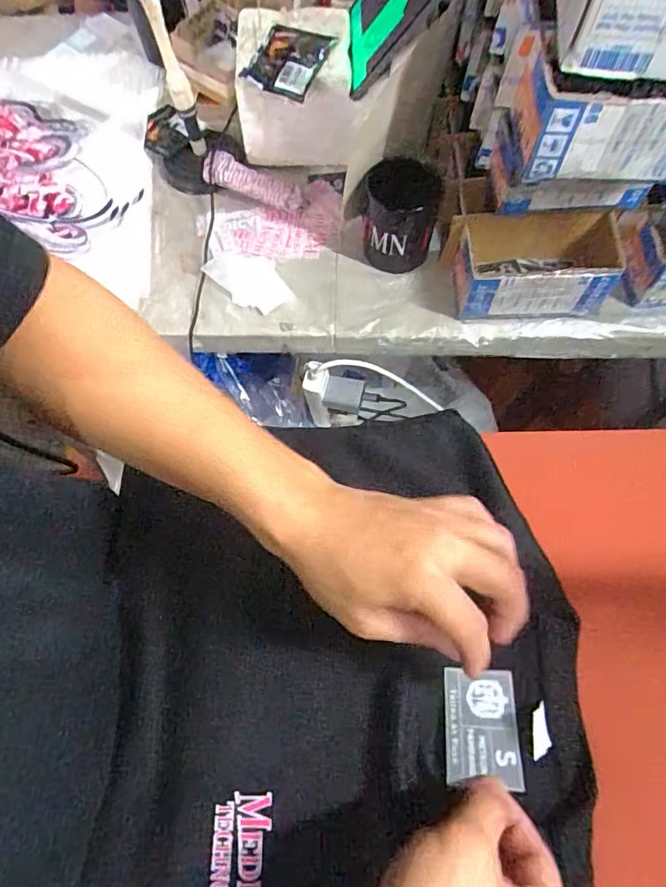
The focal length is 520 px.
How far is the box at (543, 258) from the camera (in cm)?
57.0
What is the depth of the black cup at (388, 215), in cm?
60.3
